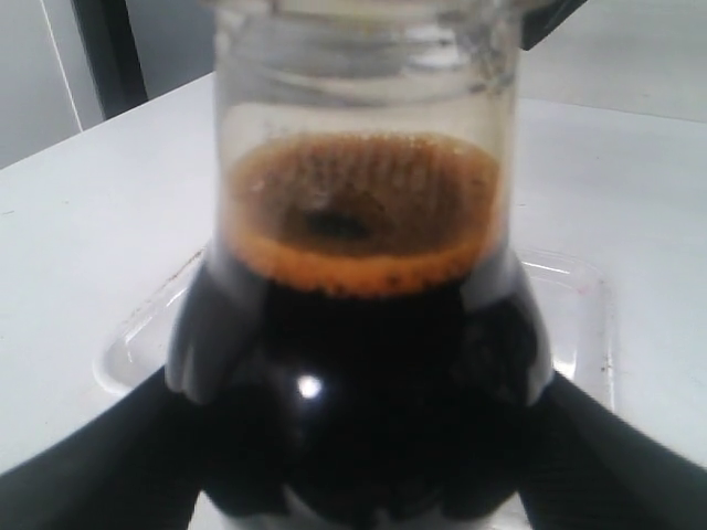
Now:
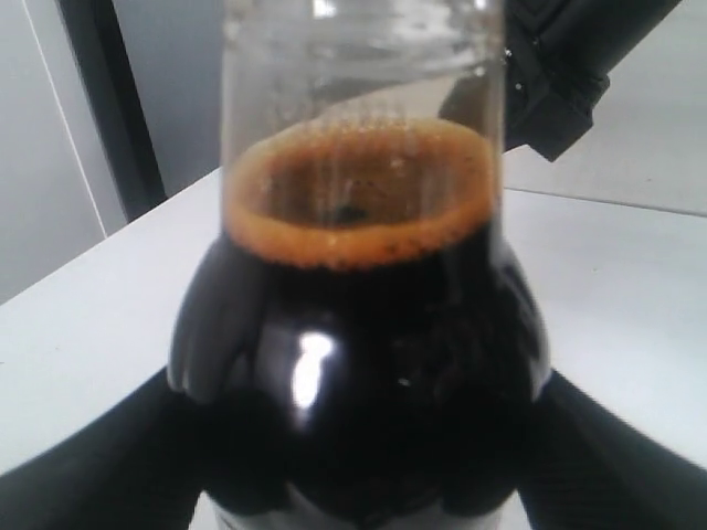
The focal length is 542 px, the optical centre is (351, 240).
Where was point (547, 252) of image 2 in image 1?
[546, 140]
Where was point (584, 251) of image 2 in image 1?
[582, 140]
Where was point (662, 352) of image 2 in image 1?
[656, 215]
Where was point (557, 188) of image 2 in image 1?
[554, 92]
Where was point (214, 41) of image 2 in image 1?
out of view
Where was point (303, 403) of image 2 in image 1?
moved
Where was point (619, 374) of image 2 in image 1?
[616, 230]
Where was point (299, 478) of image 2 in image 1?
on the gripper
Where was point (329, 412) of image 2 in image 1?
on the gripper
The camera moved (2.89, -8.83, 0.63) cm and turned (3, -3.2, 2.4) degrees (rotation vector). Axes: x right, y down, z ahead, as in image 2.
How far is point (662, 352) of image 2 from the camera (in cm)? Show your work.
In image 1: (656, 215)
Lens distortion: small
With the camera's turn undone = (656, 215) rotated by (-3, 3.2, -2.4) degrees = (696, 229)
Disparity in y = 229 - 352 = -123 px
Pixels from centre = 229 - 240 = -11 px
Depth = (focal length · move down - pixels from centre · move ahead) / disparity = (542 · (-8.83) - (-11) · 0.63) / (-123) = (-4785.86 - (-6.93)) / (-123) = -4778.93 / (-123) = 38.9 cm
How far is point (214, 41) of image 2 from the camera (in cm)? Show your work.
In image 1: out of view, so can't triangulate
Estimated depth ≈ 100.2 cm
